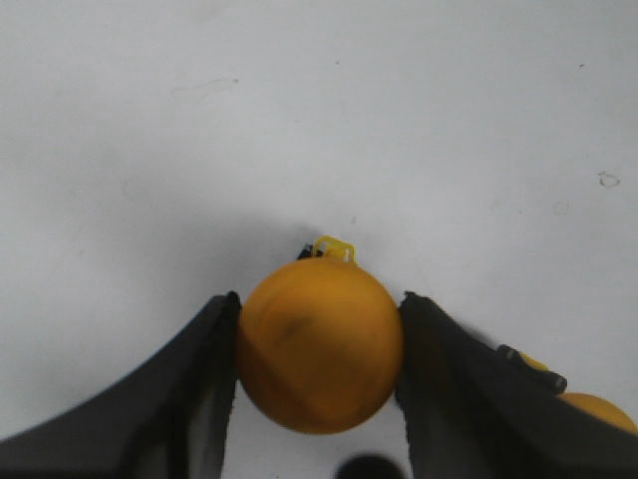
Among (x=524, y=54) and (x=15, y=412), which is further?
(x=524, y=54)

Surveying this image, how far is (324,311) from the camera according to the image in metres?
0.112

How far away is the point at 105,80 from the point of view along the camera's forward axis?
180 millimetres

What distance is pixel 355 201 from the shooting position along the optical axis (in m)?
0.189

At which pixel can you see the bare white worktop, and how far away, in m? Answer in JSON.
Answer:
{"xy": [320, 121], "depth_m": 0.188}

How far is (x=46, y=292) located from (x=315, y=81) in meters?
0.124

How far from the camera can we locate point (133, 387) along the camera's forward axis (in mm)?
78

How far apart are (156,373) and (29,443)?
0.073 ft

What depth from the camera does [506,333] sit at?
193mm

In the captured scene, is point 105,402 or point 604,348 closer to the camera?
point 105,402

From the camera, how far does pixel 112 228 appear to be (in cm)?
17.7

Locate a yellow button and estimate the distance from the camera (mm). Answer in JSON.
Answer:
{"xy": [320, 345], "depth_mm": 110}

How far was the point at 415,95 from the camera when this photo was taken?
0.193 m

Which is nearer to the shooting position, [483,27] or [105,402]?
[105,402]

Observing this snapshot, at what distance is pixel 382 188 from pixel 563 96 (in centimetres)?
8.5

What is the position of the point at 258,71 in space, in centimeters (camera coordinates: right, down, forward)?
(-2.3, -5.6, 18.7)

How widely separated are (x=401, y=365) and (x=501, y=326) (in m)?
0.093

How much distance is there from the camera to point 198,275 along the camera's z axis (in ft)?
0.592

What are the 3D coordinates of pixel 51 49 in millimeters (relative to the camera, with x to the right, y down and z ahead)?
(-97, -61, 178)
